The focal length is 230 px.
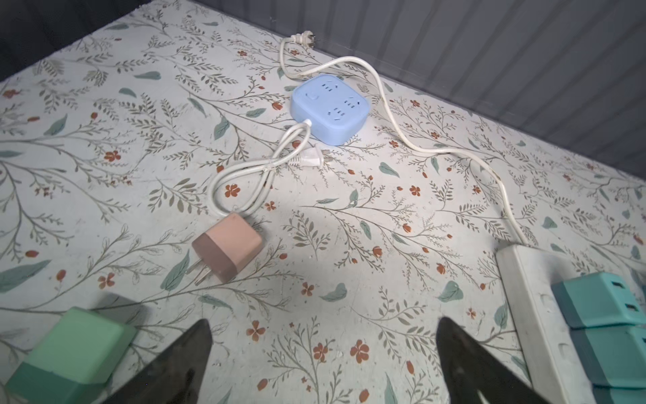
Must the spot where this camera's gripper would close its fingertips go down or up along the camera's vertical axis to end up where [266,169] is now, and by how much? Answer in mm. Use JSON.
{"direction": "up", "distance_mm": 86}

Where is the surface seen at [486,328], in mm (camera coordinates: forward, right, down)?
(238, 171, 124)

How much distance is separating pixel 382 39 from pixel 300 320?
47.6cm

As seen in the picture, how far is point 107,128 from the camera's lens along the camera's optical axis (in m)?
0.256

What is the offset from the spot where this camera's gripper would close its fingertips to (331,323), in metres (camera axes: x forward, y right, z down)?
(0.115, 0.008, 0.054)

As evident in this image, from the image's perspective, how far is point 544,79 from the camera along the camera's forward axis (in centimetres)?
41.8

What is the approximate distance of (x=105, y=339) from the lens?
0.495ft

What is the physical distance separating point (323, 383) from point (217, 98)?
1.112ft

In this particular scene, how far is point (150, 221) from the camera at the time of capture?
8.59 inches

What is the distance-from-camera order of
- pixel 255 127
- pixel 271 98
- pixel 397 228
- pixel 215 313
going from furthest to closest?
1. pixel 271 98
2. pixel 255 127
3. pixel 397 228
4. pixel 215 313

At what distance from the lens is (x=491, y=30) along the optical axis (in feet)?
1.265

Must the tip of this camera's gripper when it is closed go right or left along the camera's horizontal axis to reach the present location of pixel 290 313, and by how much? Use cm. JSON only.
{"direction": "left", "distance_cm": 2.9}

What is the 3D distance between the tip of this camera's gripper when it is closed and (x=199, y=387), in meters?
0.050

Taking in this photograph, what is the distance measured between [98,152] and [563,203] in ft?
2.120

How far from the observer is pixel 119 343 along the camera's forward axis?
0.513 ft

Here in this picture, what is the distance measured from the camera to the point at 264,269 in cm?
21.9

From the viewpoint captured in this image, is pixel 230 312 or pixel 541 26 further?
pixel 541 26

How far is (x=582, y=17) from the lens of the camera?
34.6cm

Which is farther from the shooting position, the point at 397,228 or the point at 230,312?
the point at 397,228

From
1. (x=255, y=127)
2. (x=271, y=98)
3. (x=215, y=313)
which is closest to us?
(x=215, y=313)

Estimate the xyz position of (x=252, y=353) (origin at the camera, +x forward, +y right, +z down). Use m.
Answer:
(0.185, -0.058, 0.115)

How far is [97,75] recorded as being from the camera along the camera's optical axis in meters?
0.291

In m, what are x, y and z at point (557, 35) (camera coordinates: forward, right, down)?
(0.369, 0.380, -0.254)

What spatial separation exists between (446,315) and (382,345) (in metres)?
0.081

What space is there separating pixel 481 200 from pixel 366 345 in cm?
26.2

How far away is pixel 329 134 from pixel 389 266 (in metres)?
0.173
